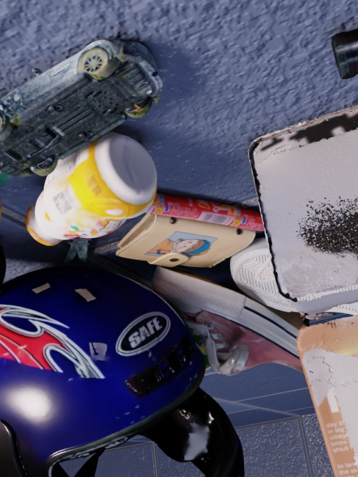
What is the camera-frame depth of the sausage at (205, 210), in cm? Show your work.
Edges: (152, 202), (262, 220)
Real size parallel to the image plane ≈ 9.8 cm
Size in pixels = √((262 − 152)² + (220 − 202)²) = 111 px
Focal length ≈ 610 px
Depth = focal length × real size ÷ size in pixels = 610 × 9.8 ÷ 111 = 53.9 cm
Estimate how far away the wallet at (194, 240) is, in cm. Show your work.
Edges: (116, 254), (255, 232)
Real size parallel to the image plane ≈ 13.6 cm
Size in pixels = √((255 − 116)² + (254 − 232)²) = 141 px
Depth = focal length × real size ÷ size in pixels = 610 × 13.6 ÷ 141 = 58.8 cm
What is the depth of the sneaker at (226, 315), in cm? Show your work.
Edges: (154, 289), (296, 343)
Real size parallel to the image plane ≈ 16.9 cm
Size in pixels = √((296 − 154)² + (343 − 289)²) = 152 px
Depth = focal length × real size ÷ size in pixels = 610 × 16.9 ÷ 152 = 67.8 cm
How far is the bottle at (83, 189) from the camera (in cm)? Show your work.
Edges: (26, 229), (152, 158)
Real size parallel to the image plane ≈ 10.2 cm
Size in pixels = √((152 − 26)² + (229 − 158)²) = 145 px
Depth = focal length × real size ÷ size in pixels = 610 × 10.2 ÷ 145 = 42.9 cm
